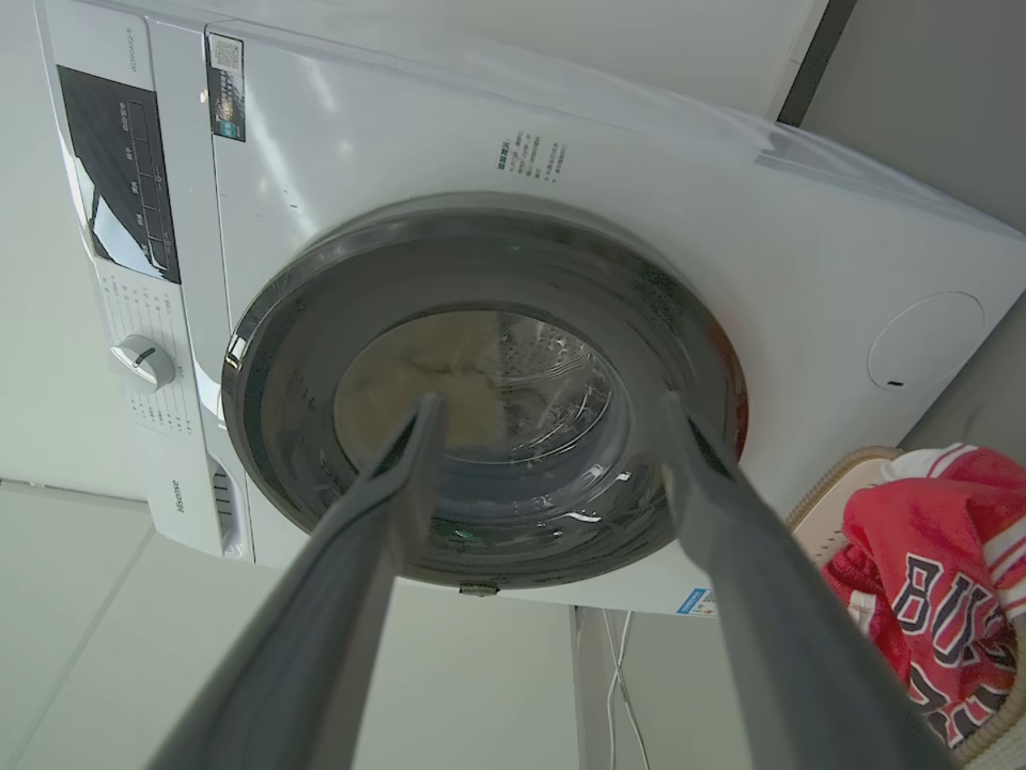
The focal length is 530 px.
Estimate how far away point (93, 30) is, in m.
0.34
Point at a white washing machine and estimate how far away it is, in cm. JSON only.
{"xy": [405, 212], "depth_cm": 37.0}
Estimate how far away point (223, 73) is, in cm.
34.5
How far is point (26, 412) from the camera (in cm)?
123.3
